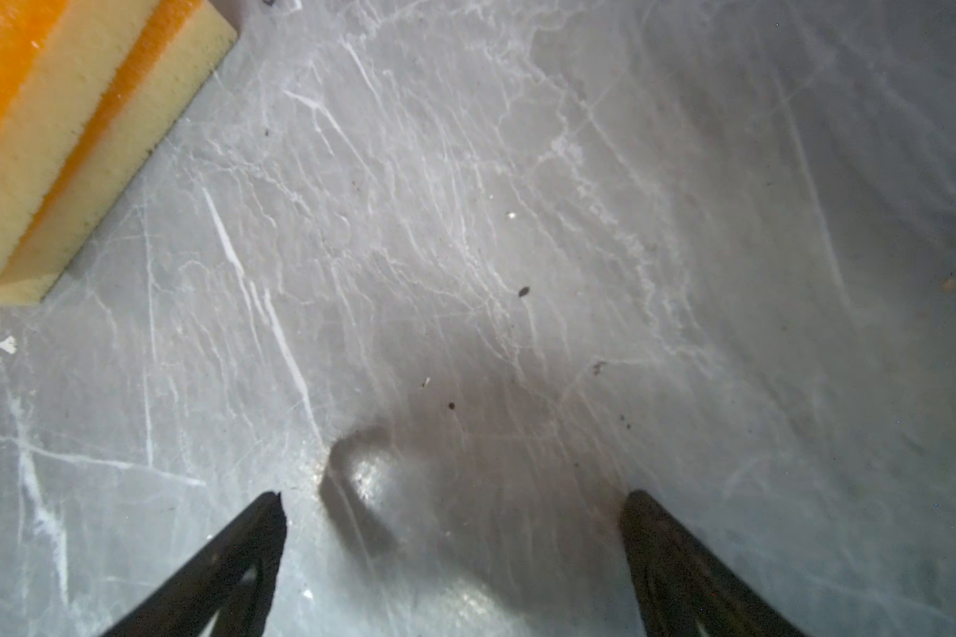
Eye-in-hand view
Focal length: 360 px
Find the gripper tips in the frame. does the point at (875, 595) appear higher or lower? lower
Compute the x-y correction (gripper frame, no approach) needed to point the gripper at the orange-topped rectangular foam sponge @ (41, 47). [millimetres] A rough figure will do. left: 100 millimeters and up: 100 millimeters
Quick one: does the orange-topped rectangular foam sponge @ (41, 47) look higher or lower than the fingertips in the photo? higher
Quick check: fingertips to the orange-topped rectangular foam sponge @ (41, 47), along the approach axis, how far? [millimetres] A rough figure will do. approximately 44 millimeters
